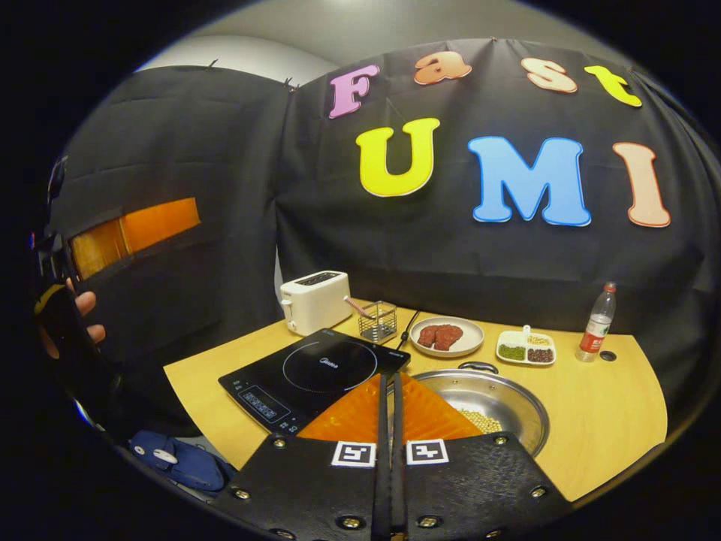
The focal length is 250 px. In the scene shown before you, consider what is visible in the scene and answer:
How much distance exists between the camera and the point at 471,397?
1.150 feet

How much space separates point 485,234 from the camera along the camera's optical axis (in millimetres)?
653

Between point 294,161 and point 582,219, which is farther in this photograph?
point 294,161

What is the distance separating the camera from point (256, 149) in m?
1.058

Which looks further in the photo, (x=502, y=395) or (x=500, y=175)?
(x=500, y=175)

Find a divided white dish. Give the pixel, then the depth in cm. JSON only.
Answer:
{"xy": [526, 348], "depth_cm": 49.0}

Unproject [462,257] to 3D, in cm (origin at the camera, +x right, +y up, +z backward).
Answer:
(31.7, 4.8, -71.3)

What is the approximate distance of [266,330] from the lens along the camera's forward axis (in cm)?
73.1

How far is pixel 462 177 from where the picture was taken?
65.6 centimetres

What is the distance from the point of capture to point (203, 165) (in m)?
1.054

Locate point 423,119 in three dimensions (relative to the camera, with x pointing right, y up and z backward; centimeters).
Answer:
(20.5, 60.4, -68.1)

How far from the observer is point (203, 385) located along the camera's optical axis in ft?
1.340

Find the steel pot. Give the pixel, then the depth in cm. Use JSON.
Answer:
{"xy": [496, 398], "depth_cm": 32.0}

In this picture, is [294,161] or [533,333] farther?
[294,161]

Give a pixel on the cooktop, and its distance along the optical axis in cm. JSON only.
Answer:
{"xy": [312, 372], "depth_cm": 43.5}

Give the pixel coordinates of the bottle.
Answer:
(598, 323)

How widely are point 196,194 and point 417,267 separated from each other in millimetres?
1230

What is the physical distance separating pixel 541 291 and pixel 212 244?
1.500 meters

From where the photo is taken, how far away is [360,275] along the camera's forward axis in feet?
3.181

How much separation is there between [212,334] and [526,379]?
1457 mm

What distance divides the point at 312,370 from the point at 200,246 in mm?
1109
